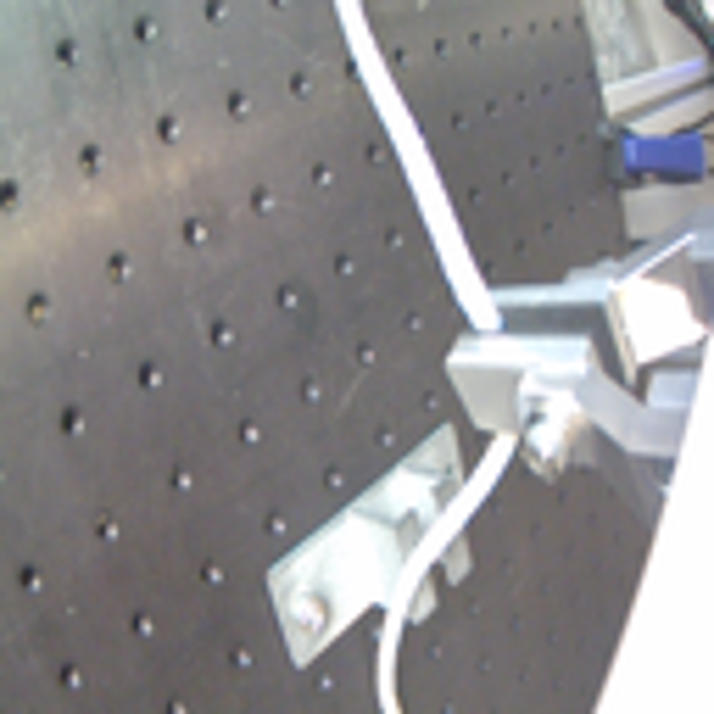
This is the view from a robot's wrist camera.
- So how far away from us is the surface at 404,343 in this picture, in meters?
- I'd estimate 0.218 m.
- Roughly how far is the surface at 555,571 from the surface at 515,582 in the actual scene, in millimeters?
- Just about 33 mm.
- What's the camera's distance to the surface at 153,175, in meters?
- Looks like 0.161 m.
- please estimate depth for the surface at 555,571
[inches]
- Looks like 11.0 in.
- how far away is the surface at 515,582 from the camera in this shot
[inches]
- Maybe 10.2 in.
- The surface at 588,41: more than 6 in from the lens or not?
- Yes.
